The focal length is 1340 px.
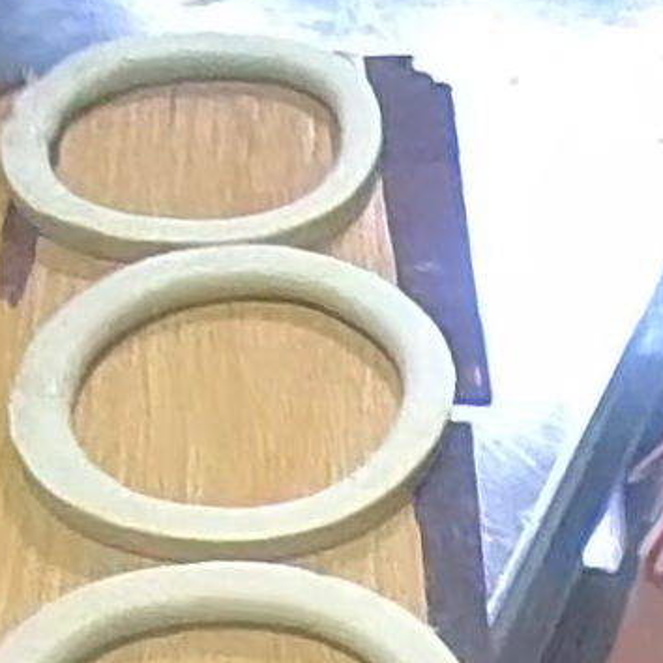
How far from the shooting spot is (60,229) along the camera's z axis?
0.69 metres

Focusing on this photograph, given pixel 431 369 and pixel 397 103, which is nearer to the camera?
pixel 431 369

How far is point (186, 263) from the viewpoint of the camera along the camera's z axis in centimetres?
67.1

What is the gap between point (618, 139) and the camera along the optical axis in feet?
3.18

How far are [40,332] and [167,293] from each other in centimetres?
6.2

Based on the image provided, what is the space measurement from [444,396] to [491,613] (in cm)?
11.4

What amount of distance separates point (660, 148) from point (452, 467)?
469 mm

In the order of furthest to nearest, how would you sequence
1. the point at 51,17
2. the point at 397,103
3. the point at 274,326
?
the point at 51,17 → the point at 397,103 → the point at 274,326

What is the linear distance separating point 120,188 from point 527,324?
42.4 centimetres

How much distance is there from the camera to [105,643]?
20.45 inches

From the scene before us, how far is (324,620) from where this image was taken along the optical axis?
52.3 cm

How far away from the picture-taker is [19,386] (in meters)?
0.62

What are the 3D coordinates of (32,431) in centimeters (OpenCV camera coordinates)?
(-12.9, 4.4, 59.4)

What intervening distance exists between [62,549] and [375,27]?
48.7cm

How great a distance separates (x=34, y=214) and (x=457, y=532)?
28.7 centimetres

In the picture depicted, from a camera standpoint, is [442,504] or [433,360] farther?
[433,360]

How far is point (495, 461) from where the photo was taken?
0.59 metres

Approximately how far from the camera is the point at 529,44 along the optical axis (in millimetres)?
918

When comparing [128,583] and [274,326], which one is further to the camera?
[274,326]

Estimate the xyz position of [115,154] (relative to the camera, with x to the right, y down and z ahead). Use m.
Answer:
(-0.119, -0.097, 0.772)

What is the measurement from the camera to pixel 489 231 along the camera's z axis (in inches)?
40.53

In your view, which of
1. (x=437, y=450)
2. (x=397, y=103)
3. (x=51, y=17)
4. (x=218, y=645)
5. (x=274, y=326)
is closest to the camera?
(x=218, y=645)

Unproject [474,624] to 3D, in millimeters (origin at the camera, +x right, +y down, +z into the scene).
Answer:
(58, 120, 539)
